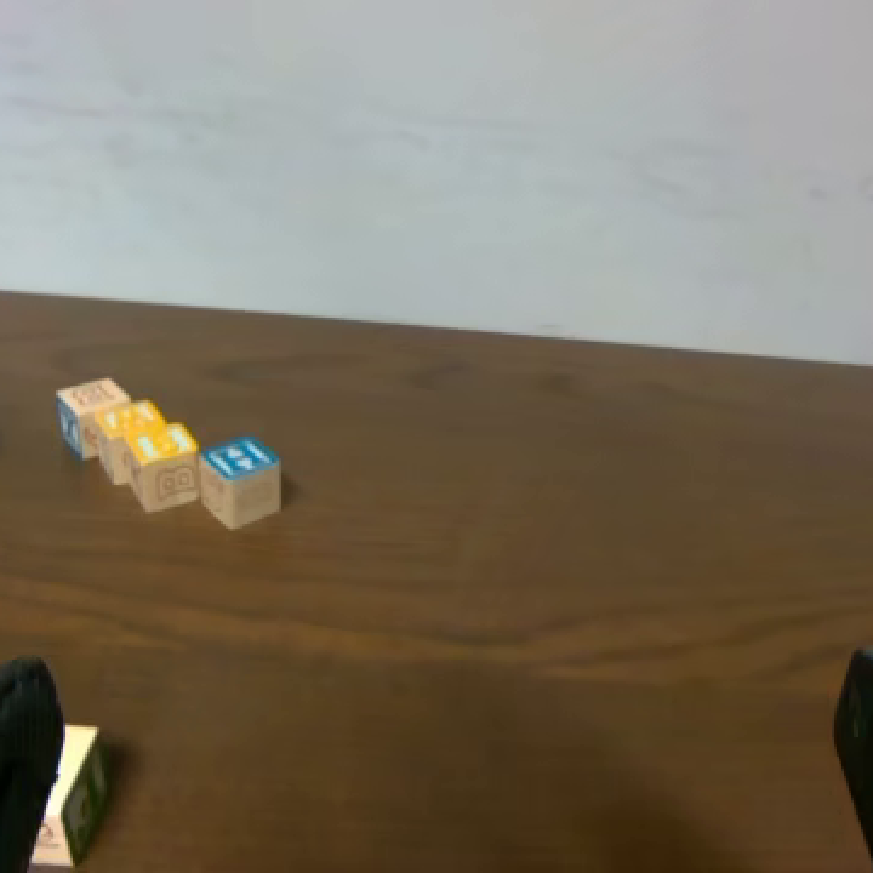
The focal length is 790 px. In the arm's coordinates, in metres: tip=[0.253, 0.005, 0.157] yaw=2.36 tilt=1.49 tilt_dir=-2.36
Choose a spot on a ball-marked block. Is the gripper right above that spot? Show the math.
Ball-marked block: at (95, 396)
Spot straight below the gripper: below the picture
Gap right in the picture ~ -0.176 m
Gap up in the picture ~ 0.313 m
Picture right, in the arm's axes = (cos(yaw), sin(yaw)) = (cos(2.36), sin(2.36)) = (-0.710, 0.704)
Picture up, in the arm's axes = (-sin(yaw), cos(yaw)) = (-0.704, -0.710)
Move = gap right * picture right + gap up * picture up = -0.176 * (-0.710, 0.704) + 0.313 * (-0.704, -0.710) = (-0.095, -0.346) m
Goal = tip + move = (0.253, 0.005) + (-0.095, -0.346) = (0.158, -0.341) m
Distance to move = sqrt((-0.095)**2 + (-0.346)**2) = 0.359 m
Lined up (within 0.02 m)? 0.359 >= 0.02, so no
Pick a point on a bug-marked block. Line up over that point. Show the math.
Bug-marked block: at (241, 469)
Spot straight below the gripper: below the picture
Gap right in the picture ~ -0.086 m
Gap up in the picture ~ 0.256 m
Picture right, in the arm's axes = (cos(yaw), sin(yaw)) = (cos(2.36), sin(2.36)) = (-0.710, 0.704)
Picture up, in the arm's axes = (-sin(yaw), cos(yaw)) = (-0.704, -0.710)
Move = gap right * picture right + gap up * picture up = -0.086 * (-0.710, 0.704) + 0.256 * (-0.704, -0.710) = (-0.119, -0.242) m
Goal = tip + move = (0.253, 0.005) + (-0.119, -0.242) = (0.134, -0.237) m
Distance to move = sqrt((-0.119)**2 + (-0.242)**2) = 0.270 m
Lined up before moving (within 0.02 m)? 0.270 >= 0.02, so no
